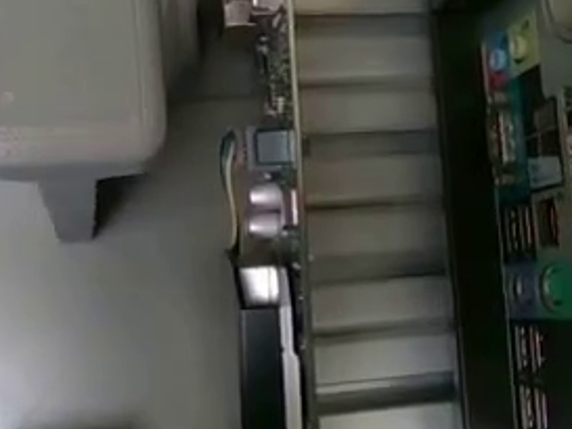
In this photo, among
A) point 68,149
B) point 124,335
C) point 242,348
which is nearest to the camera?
point 68,149

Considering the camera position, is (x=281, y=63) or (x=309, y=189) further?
(x=309, y=189)

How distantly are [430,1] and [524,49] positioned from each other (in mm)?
42

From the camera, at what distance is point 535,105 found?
9.21 inches

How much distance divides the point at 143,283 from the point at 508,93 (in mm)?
121

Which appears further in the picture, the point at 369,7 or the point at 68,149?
the point at 369,7

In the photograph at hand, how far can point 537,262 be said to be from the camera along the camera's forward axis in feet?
0.776

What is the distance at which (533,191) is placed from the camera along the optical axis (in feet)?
0.777

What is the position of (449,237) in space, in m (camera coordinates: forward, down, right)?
(0.258, 0.007, 0.050)

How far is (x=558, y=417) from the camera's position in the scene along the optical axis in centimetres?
23.0

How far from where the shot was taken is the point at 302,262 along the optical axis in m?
0.173

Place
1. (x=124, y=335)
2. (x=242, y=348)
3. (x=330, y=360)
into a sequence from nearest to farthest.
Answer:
(x=242, y=348), (x=124, y=335), (x=330, y=360)

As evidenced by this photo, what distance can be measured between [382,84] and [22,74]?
0.183m

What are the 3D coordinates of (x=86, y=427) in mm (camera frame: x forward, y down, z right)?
(233, 61, -57)

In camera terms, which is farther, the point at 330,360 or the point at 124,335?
the point at 330,360

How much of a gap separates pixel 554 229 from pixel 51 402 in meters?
0.148

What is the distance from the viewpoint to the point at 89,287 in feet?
0.783

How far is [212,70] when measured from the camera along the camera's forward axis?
253 mm

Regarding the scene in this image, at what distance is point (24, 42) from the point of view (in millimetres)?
103

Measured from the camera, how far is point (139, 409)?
238mm

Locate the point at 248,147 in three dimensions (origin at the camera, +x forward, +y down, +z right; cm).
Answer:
(17.5, -1.4, -0.8)

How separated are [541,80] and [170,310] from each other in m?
0.123

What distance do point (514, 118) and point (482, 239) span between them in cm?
3.8
